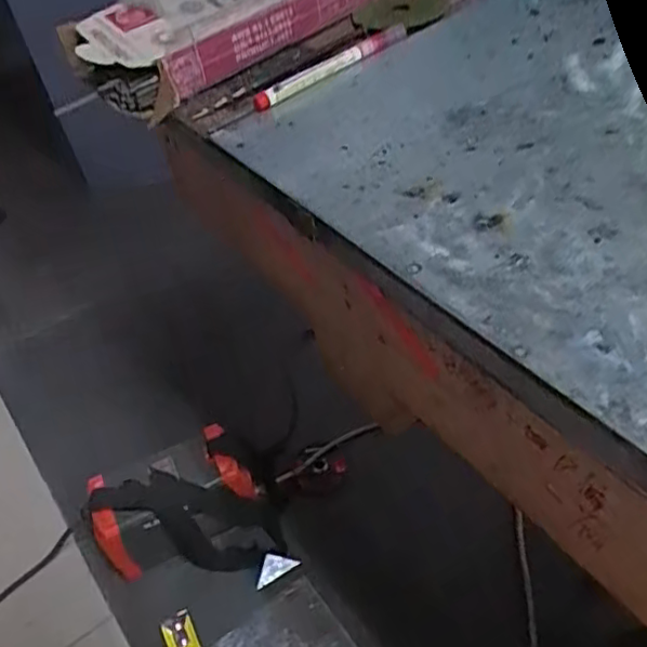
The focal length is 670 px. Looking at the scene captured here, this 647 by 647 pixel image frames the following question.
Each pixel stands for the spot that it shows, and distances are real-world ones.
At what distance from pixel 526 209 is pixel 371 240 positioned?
0.276 feet

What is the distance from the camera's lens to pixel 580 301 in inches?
11.93

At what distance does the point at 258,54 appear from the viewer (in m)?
0.518

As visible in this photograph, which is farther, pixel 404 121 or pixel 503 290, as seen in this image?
pixel 404 121

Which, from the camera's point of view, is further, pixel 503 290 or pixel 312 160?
pixel 312 160

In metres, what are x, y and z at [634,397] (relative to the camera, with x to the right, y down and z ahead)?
(0.123, 0.029, 0.264)

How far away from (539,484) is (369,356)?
0.459 feet

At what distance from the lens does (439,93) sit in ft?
1.470

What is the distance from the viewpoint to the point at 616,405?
26.2 cm

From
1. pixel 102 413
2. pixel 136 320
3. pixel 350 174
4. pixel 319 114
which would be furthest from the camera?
pixel 102 413

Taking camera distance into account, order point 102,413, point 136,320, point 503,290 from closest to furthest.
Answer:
point 503,290
point 136,320
point 102,413

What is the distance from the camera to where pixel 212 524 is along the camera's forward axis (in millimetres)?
946

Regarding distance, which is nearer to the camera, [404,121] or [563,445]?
[563,445]

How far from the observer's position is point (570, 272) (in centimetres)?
31.7

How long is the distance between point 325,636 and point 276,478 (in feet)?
0.769

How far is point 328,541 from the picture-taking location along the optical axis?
0.942 m

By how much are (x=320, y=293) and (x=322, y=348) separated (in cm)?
6.3

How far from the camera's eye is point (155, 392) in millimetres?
1633

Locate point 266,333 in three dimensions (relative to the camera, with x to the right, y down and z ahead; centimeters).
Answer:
(-12.8, 2.3, 150.3)

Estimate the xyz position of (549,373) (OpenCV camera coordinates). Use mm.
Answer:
(93, 21, 275)

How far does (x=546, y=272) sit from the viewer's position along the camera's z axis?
12.56 inches

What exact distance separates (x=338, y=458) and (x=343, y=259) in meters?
0.697

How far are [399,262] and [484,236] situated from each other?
0.047 meters
